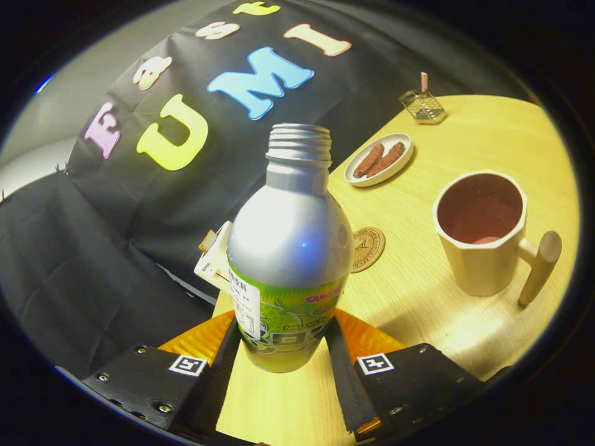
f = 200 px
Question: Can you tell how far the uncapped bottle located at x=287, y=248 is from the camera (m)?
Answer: ~0.075 m

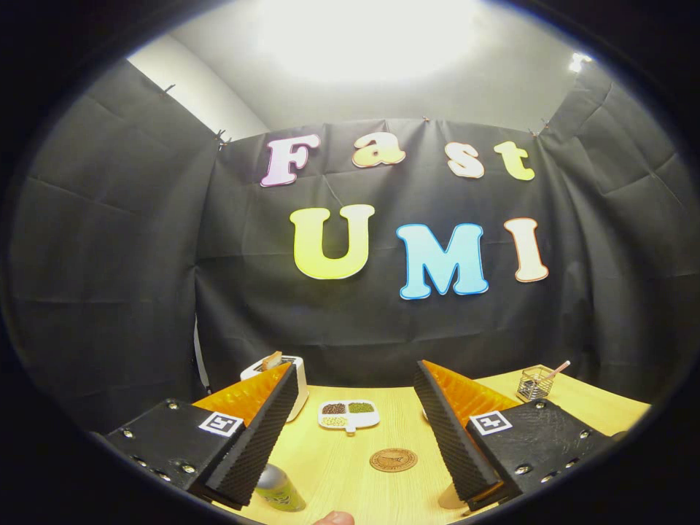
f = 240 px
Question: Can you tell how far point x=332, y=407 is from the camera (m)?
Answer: ~0.519 m

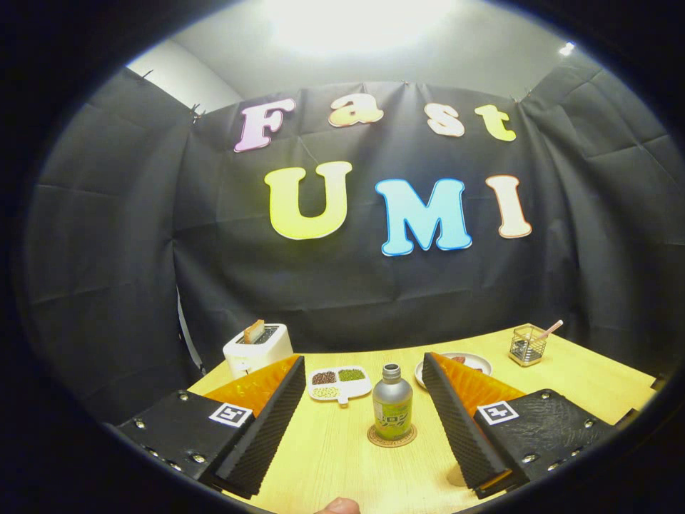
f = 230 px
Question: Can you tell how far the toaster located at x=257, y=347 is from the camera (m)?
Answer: ~0.440 m

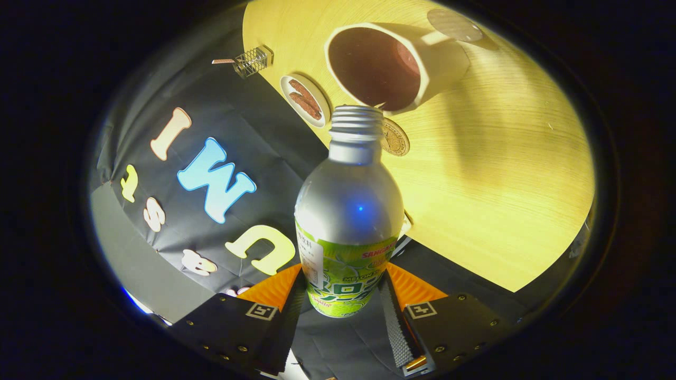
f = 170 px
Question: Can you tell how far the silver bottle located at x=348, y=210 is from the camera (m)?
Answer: ~0.076 m

